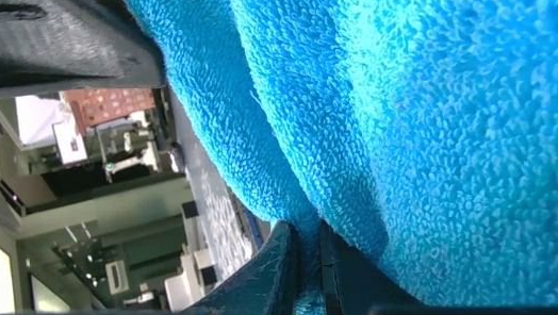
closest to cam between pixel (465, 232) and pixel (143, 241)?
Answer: The closer one is pixel (465, 232).
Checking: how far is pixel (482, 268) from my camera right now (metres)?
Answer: The camera is 0.08 m from pixel (482, 268).
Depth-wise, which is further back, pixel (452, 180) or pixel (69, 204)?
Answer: The farther one is pixel (69, 204).
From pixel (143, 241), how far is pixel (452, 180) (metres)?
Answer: My estimate is 5.38 m.
